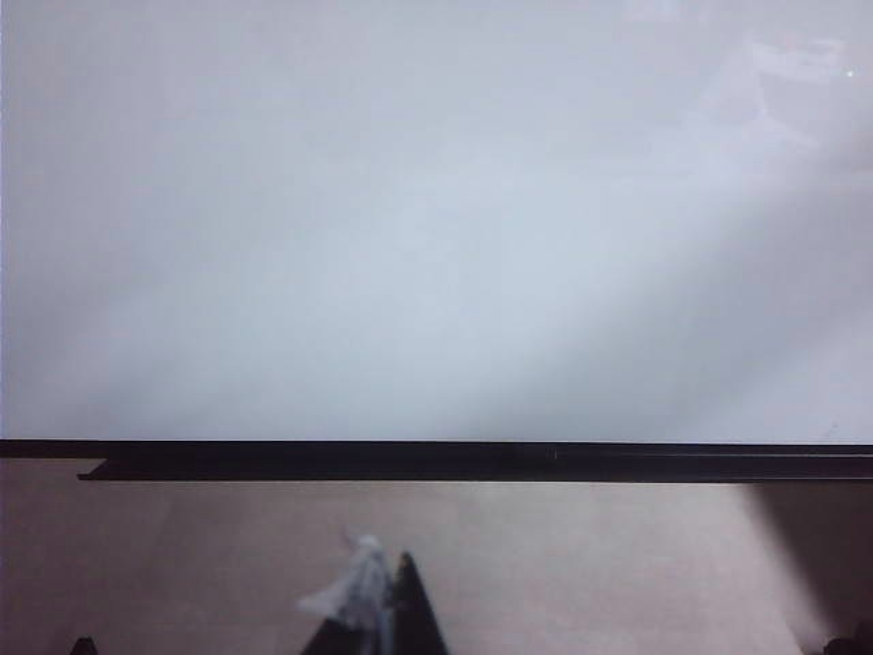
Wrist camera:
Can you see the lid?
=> no
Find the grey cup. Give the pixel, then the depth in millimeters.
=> not in this picture
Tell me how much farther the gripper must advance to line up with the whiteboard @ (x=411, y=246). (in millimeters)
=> 307 millimetres
